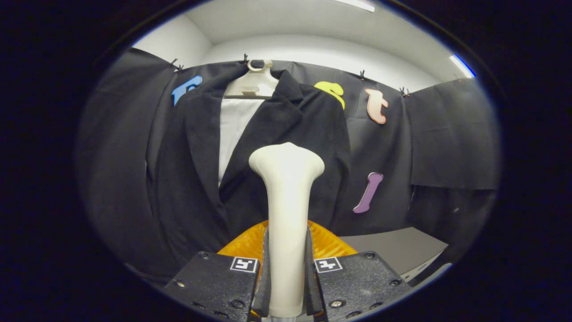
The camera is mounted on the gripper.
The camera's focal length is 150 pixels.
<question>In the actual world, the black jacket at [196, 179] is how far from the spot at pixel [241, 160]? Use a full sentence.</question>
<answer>Measured point to point, the black jacket at [196, 179] and the spot at pixel [241, 160] are 3.3 inches apart.</answer>
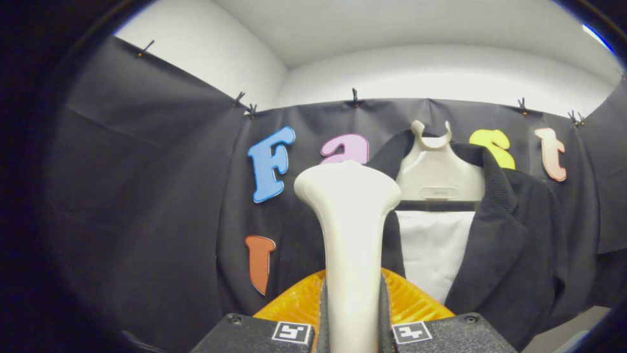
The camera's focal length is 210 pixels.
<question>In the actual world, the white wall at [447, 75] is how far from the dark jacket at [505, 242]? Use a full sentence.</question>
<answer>Measured point to point, the white wall at [447, 75] and the dark jacket at [505, 242] are 43.1 inches apart.</answer>
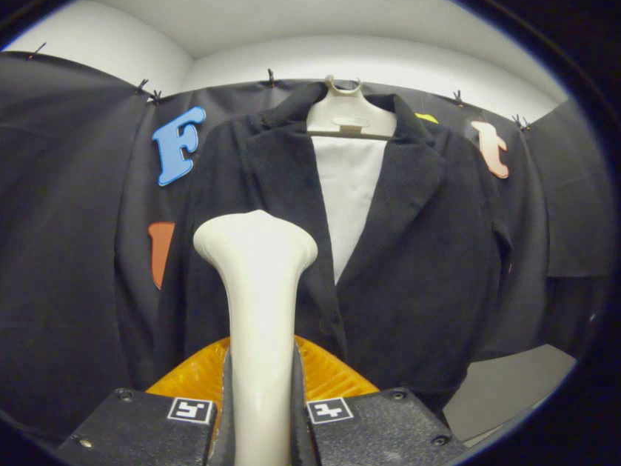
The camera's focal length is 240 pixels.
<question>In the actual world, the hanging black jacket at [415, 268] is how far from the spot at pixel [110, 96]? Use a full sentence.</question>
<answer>Measured point to point, the hanging black jacket at [415, 268] and the spot at pixel [110, 96] are 42.3 inches apart.</answer>
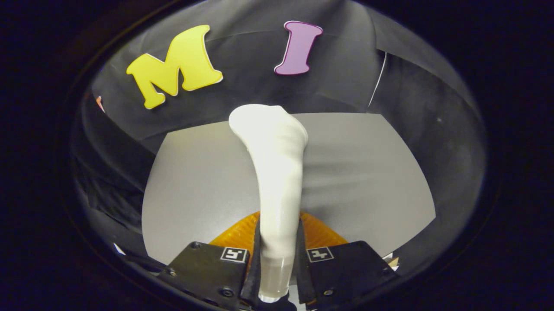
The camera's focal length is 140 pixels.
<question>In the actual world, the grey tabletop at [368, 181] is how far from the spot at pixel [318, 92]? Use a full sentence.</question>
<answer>Measured point to point, the grey tabletop at [368, 181] and the spot at pixel [318, 92] are 18.9 inches apart.</answer>
